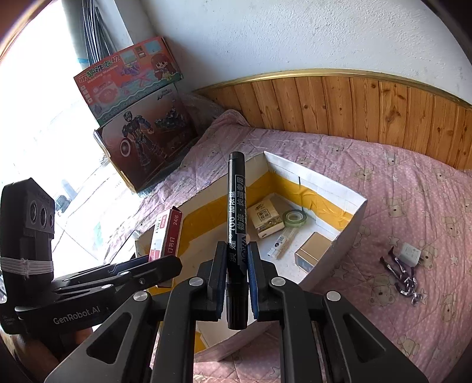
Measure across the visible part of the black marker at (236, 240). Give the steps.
True span ≈ 1.3 cm
Opposite edges: (227, 241), (246, 240)
Span in pixels = sqrt((246 - 227)^2 + (241 - 240)^2) = 19 px
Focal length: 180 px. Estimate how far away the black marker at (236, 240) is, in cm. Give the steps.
Distance from the camera = focal length * true span / span in pixels = 180 * 1.3 / 19 = 12.3 cm
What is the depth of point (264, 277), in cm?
8.3
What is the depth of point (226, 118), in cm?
72.6
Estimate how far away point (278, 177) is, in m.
0.357
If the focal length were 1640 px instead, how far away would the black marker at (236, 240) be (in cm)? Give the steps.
Distance from the camera = focal length * true span / span in pixels = 1640 * 1.3 / 19 = 112.2 cm
